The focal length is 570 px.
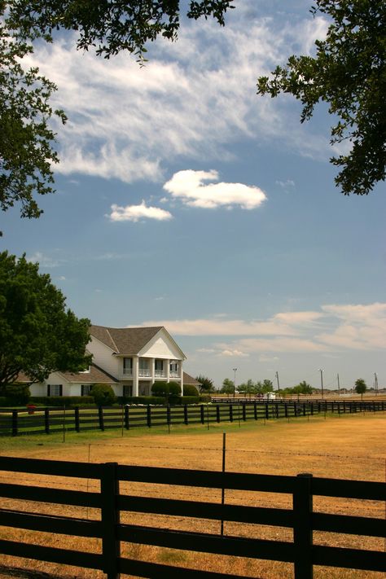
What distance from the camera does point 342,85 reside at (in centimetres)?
1038

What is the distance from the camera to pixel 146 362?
250 ft

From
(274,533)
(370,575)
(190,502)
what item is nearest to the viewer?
(190,502)

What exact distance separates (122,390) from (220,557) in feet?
221

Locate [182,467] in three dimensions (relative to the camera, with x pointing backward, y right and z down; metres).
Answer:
(-16.34, -0.31, 5.07)

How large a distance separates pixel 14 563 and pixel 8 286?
39651mm

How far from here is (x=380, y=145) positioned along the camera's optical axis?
1004cm

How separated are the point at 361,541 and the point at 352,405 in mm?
59290

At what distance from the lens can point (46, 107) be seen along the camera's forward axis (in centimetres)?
1647

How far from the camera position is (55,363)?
50531mm

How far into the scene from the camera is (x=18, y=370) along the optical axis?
4731 centimetres

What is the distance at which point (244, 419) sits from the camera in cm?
4078

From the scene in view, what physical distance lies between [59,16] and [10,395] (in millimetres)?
53943

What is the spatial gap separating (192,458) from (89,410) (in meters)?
31.4

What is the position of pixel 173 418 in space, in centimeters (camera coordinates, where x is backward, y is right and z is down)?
(-3694, -129, 836)

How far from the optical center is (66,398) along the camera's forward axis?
6134cm

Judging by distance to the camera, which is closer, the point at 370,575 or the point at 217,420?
the point at 370,575

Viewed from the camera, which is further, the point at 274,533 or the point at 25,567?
the point at 274,533

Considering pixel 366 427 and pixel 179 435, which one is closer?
pixel 179 435

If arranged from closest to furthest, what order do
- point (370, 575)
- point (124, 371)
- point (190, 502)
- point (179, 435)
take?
point (190, 502), point (370, 575), point (179, 435), point (124, 371)

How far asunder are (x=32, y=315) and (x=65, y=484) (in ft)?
112

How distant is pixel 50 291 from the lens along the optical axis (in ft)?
171

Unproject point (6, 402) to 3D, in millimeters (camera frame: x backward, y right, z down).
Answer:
(-57531, -18704, 11378)
